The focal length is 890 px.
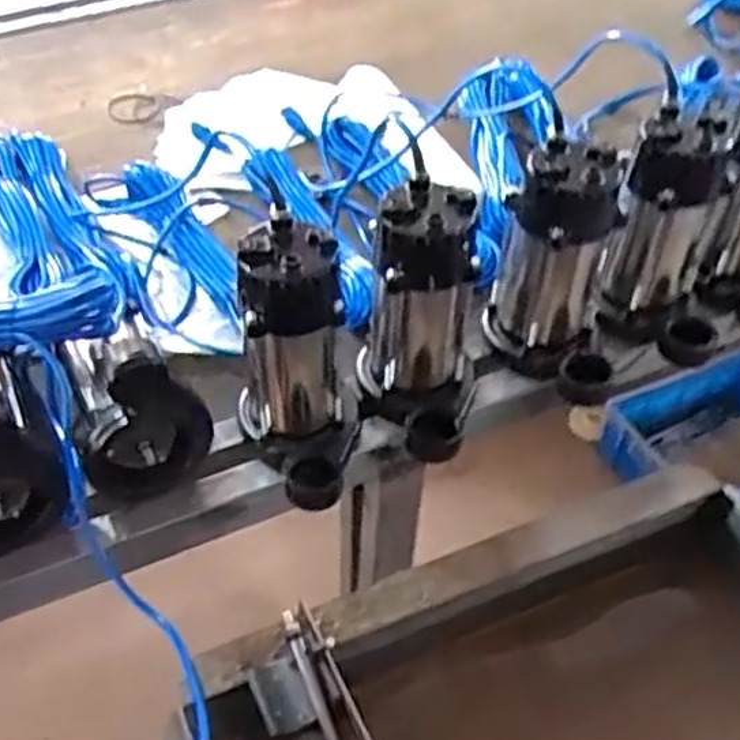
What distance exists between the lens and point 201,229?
1.090m

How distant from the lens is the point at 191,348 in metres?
0.991

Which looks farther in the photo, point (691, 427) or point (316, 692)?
point (691, 427)

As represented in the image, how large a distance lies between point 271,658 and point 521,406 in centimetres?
41.4

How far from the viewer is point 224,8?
163.4 cm

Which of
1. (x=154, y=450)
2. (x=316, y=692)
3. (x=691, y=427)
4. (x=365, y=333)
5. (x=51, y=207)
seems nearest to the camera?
(x=316, y=692)

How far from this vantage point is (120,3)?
5.488ft

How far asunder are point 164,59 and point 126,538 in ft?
3.345

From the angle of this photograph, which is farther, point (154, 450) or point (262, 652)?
point (154, 450)

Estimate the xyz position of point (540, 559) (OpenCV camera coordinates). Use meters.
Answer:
(0.155, 0.174, 0.836)

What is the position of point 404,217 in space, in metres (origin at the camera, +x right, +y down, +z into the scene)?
(0.030, -0.137, 0.799)

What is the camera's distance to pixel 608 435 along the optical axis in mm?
1932

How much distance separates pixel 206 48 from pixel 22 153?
1.579 feet

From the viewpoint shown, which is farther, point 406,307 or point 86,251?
point 86,251

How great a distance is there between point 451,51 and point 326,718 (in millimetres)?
1364

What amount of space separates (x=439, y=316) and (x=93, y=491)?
0.387 m

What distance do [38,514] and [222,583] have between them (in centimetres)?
112.2

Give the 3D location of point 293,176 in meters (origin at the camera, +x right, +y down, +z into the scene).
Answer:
(-0.102, -0.259, 1.181)

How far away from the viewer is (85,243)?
1.078 metres

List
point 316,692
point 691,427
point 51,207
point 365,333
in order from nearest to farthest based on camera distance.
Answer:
point 316,692
point 365,333
point 51,207
point 691,427

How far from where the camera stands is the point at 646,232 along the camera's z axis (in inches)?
38.19

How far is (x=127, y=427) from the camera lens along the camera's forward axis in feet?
2.583

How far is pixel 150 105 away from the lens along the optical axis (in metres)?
1.385
